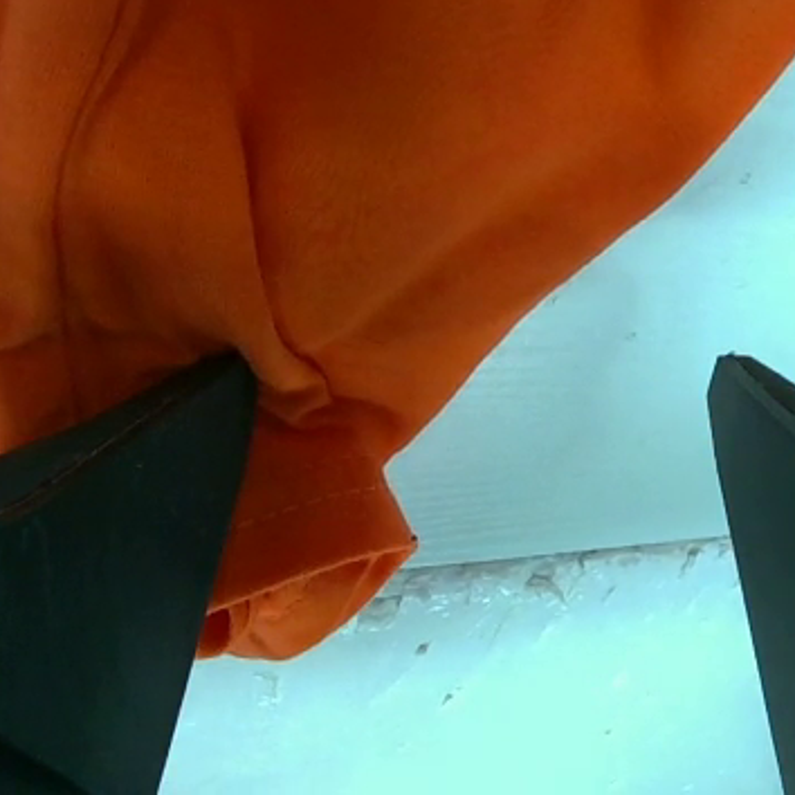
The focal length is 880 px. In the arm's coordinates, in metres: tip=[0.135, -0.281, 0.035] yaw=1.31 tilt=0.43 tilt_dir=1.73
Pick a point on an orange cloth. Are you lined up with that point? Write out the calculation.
Orange cloth: pixel (272, 37)
Where the gripper would land: (468, 353)
Error right in the image ≈ -0.022 m
Error up in the image ≈ 0.058 m
Image right, in the arm's axes = (cos(yaw), sin(yaw)) = (cos(1.31), sin(1.31)) = (0.258, 0.966)
Image up, in the arm's axes = (-sin(yaw), cos(yaw)) = (-0.966, 0.258)
Move = error right * image right + error up * image up = -0.022 * (0.258, 0.966) + 0.058 * (-0.966, 0.258) = (-0.062, -0.006) m
Target = tip + move = (0.135, -0.281) + (-0.062, -0.006) = (0.073, -0.287) m
Length of the move = sqrt((-0.062)^2 + (-0.006)^2) = 0.062 m
Lined up (within 0.02 m)? 0.062 >= 0.02, so no
